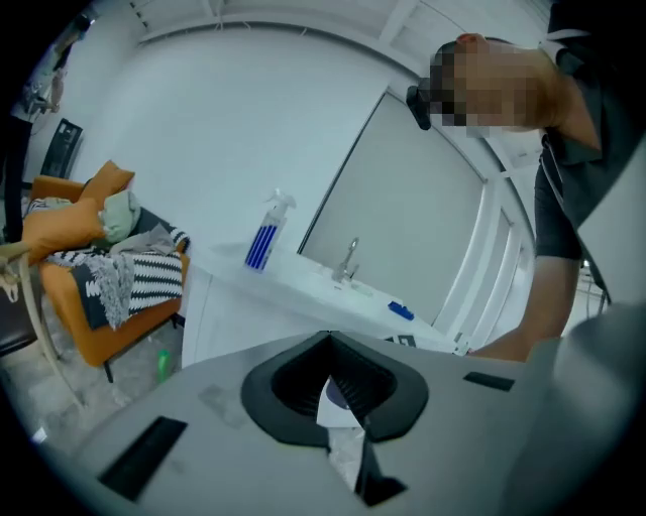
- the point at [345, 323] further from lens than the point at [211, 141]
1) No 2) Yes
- 1
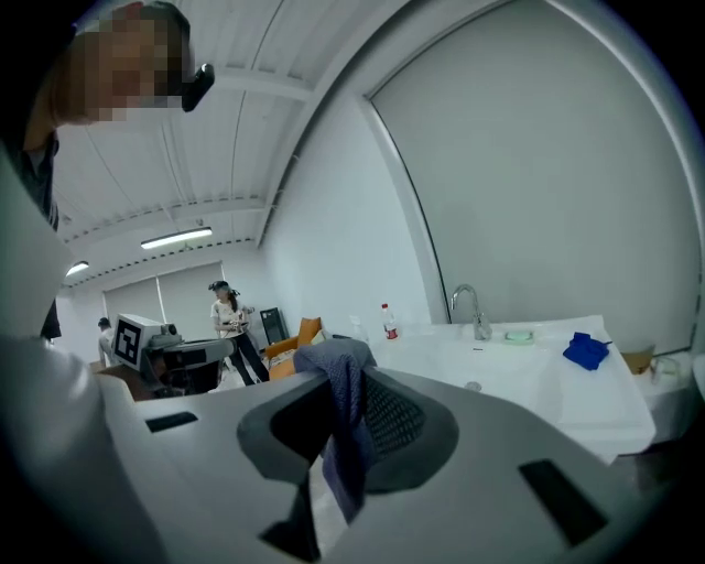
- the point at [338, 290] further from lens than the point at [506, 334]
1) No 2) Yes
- 2
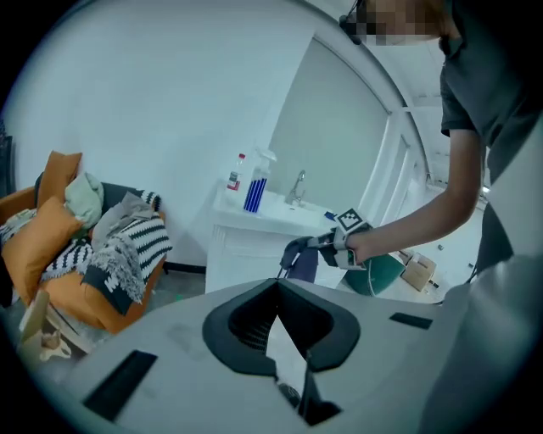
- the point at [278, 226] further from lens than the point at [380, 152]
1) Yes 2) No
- 2
